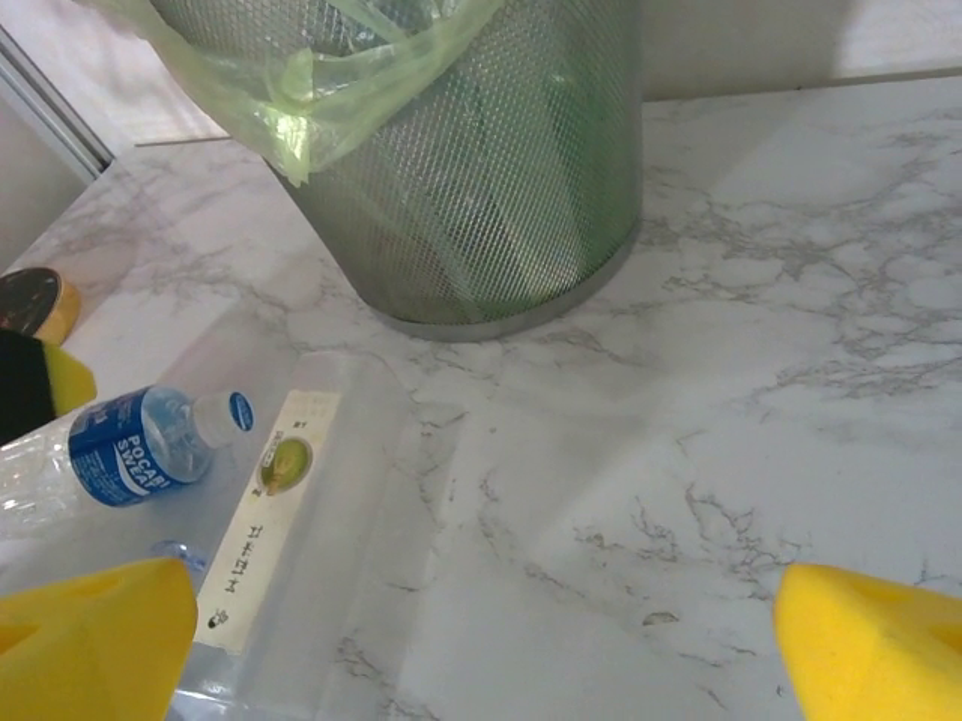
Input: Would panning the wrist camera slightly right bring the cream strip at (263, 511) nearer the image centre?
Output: no
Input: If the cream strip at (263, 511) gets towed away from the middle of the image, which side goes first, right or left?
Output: left
